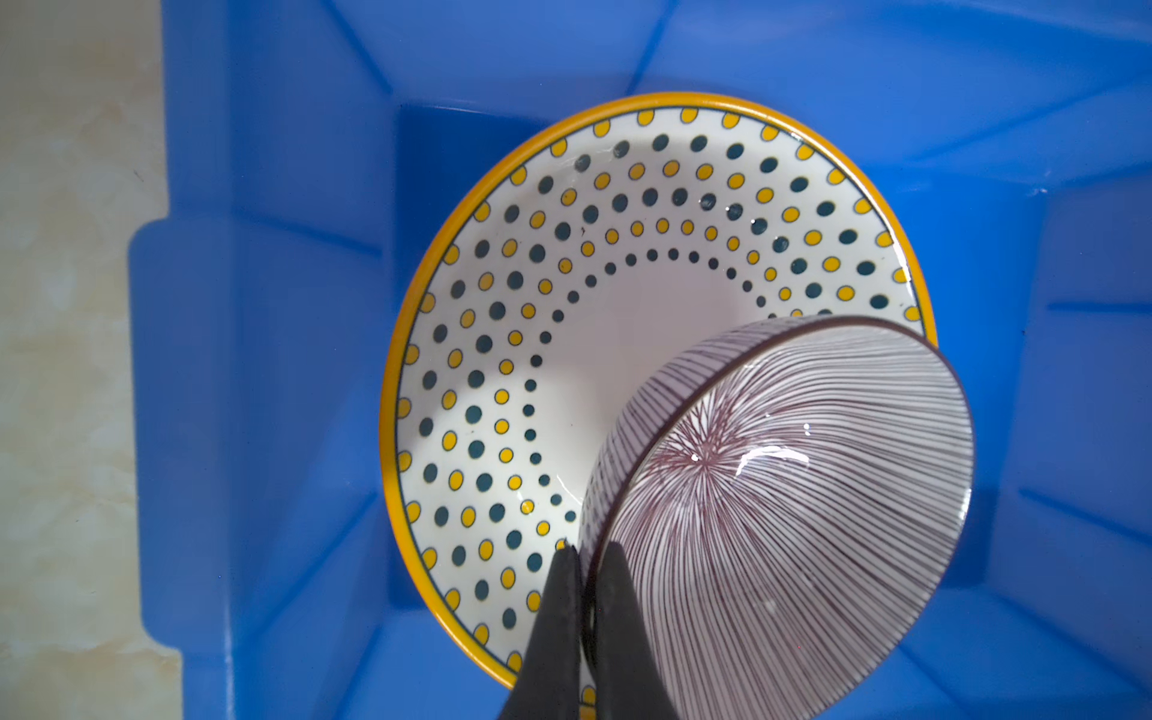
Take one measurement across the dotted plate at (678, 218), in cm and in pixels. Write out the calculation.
Real span ≈ 18.6 cm
Edge pixels: (390, 516), (840, 153)
Span in pixels = √((840 − 390)² + (516 − 153)²) = 578 px
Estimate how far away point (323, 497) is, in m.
0.127
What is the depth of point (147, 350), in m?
0.084
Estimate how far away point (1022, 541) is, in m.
0.222
